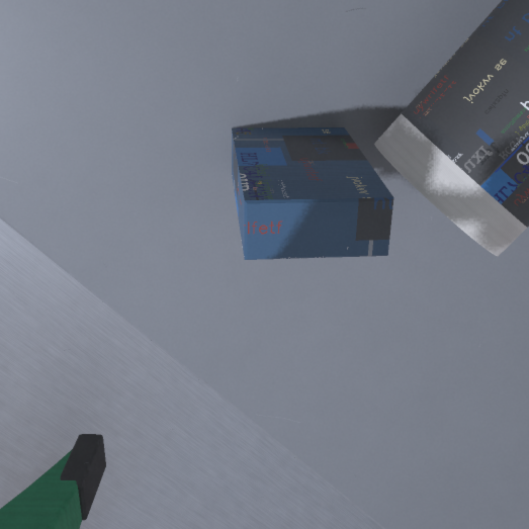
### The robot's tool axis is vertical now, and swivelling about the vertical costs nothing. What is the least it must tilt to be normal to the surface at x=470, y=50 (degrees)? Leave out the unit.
87

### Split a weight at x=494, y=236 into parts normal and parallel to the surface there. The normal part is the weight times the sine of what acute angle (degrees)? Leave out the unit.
70

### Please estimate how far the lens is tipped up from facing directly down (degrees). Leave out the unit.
27

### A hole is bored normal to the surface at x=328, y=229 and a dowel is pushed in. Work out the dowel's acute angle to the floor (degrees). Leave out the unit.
90

